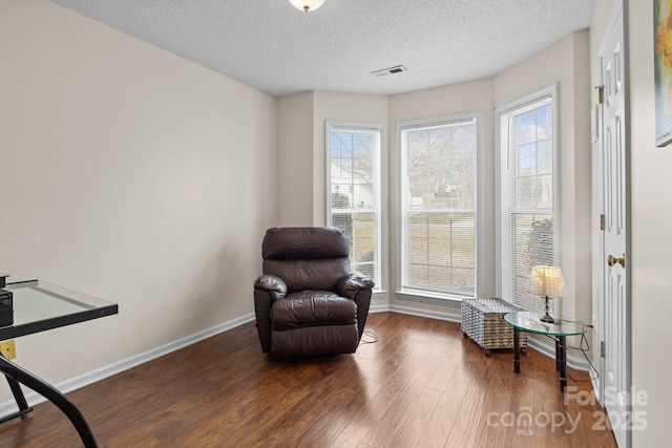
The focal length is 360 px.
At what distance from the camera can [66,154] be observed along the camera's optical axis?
2377 millimetres

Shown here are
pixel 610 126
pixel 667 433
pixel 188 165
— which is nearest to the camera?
pixel 667 433

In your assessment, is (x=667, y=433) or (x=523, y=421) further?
(x=523, y=421)

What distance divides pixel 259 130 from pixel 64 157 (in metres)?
2.00

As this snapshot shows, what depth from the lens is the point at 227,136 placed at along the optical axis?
3607 millimetres

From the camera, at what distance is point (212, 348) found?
10.3ft

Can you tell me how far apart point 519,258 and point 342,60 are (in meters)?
2.43

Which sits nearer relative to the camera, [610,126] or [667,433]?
[667,433]

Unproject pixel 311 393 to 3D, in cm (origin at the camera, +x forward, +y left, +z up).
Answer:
(232, 16, -111)

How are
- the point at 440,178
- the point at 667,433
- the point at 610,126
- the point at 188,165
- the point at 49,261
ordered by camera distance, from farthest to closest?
1. the point at 440,178
2. the point at 188,165
3. the point at 49,261
4. the point at 610,126
5. the point at 667,433

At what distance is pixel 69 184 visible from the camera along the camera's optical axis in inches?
94.3

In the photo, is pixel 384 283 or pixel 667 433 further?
pixel 384 283

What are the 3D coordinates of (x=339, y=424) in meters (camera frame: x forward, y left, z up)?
(2.00, -0.02, -1.12)

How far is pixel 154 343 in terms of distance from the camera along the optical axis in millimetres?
2963

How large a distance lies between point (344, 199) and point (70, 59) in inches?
106

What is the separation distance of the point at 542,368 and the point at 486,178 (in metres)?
1.81

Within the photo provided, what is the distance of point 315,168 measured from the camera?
4.02 meters

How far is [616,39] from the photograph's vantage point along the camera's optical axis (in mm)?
1747

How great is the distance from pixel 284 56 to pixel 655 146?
2714mm

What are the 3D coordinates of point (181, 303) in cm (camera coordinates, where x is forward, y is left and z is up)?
(319, 139, -71)

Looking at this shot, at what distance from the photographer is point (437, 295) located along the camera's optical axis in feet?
13.0

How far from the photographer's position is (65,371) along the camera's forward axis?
239 cm

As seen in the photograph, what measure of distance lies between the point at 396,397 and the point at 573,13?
2.83m
